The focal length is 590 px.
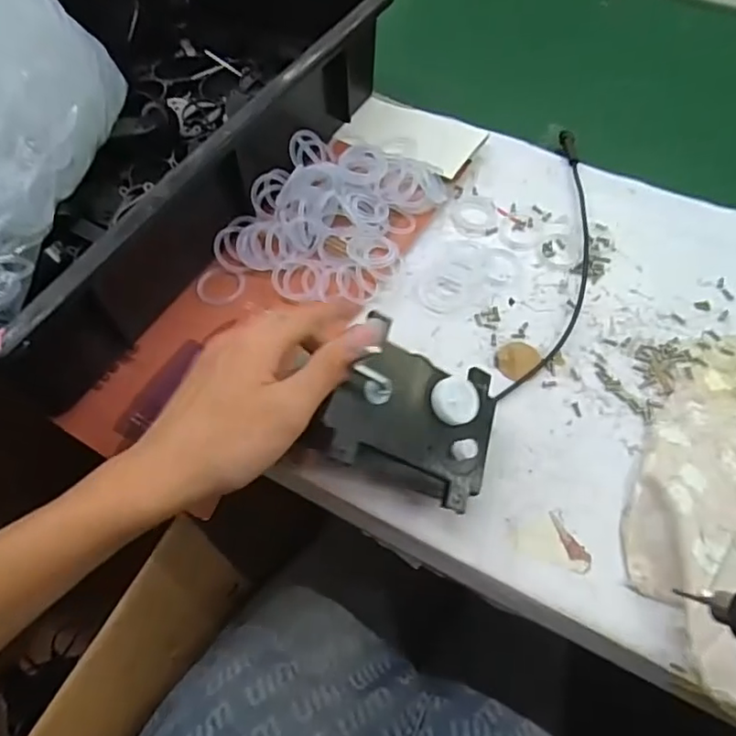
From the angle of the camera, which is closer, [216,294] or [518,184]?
[216,294]

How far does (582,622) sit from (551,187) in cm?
32.5

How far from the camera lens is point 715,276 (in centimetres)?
42.8

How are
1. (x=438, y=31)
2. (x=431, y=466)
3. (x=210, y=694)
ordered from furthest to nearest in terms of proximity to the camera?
(x=438, y=31), (x=210, y=694), (x=431, y=466)

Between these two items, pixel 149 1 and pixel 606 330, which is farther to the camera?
pixel 149 1

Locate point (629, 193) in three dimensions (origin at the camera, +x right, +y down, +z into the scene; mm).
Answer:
(208, -139, 466)

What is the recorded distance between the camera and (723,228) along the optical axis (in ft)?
1.490

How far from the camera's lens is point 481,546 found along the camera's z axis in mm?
338

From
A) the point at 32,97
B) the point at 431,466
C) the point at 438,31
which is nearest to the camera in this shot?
the point at 431,466

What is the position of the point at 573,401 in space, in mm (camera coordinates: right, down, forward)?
(132, 21, 377)

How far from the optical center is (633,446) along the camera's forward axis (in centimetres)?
36.0

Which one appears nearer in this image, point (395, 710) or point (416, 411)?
point (416, 411)

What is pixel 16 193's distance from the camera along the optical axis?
340 mm

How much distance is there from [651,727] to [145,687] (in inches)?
17.71

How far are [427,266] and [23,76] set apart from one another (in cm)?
27.5

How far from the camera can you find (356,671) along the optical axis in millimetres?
483

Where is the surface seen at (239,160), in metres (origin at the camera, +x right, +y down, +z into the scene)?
(-0.086, -0.138, 0.391)

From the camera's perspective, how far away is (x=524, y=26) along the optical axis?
0.653 meters

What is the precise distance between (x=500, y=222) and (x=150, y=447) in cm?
31.1

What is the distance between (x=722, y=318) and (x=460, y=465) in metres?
0.238

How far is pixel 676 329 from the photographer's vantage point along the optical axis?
15.94 inches

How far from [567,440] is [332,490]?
148mm

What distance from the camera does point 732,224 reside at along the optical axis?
45.5 centimetres
